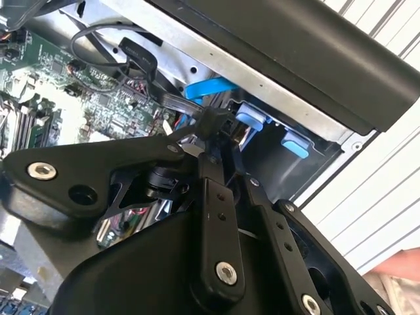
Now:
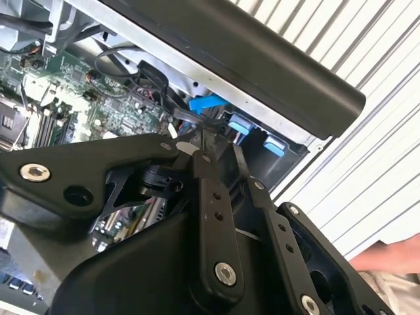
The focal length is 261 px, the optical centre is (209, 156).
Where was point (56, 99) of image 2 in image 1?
[36, 95]
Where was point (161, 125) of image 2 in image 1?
[155, 122]
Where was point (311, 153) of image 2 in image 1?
[346, 154]
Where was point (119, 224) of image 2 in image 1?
[111, 234]
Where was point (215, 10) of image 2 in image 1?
out of view
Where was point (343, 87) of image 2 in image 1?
[395, 65]
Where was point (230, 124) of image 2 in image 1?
[237, 116]
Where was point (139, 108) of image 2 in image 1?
[130, 104]
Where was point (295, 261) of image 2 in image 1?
on the gripper
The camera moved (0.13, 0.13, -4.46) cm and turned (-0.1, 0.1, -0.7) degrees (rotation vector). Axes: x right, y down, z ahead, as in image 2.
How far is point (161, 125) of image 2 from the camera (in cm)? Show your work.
Same point in image 1: (155, 122)
Lens distortion: small
Without the rotation = (155, 122) rotated by (0.1, -0.1, 0.7) degrees = (155, 121)
Parallax in x = 155 - 161 = -6 px, too small to triangulate
Depth by eye ≈ 35.4 cm
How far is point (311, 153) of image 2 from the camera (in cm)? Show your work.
Same point in image 1: (346, 154)
Lens distortion: small
Without the rotation = (346, 154) rotated by (0.1, -0.1, 0.7) degrees = (345, 155)
Parallax in x = 345 - 311 = 34 px
Pixels from centre = 345 - 209 = 136 px
Depth = (focal length * move right - pixels from centre * move ahead) / parallax = (261 * 0.13 - 136 * (-4.46)) / 34 = (33.93 - (-606.56)) / 34 = 640.49 / 34 = 18.8 cm
